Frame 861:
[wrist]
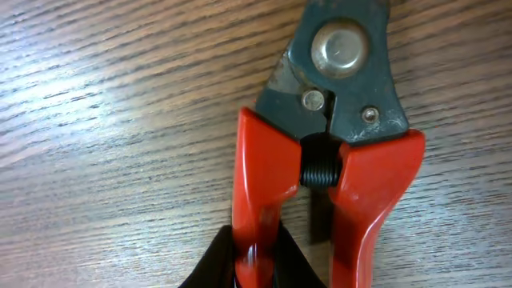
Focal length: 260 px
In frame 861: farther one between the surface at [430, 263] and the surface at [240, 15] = The surface at [430, 263]
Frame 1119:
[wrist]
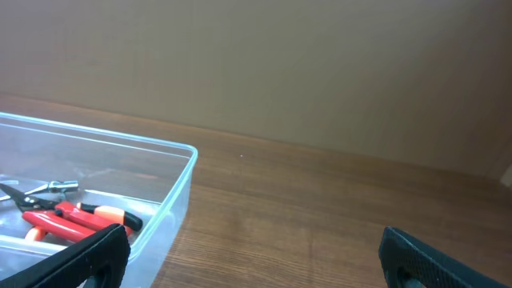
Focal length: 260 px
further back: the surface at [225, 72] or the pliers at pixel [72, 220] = The surface at [225, 72]
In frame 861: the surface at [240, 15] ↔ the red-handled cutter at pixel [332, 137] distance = 4.4 cm
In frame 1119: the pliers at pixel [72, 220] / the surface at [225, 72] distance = 41.2 cm
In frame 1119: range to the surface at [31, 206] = 29.0 cm
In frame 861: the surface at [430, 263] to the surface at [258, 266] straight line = 6.6 cm
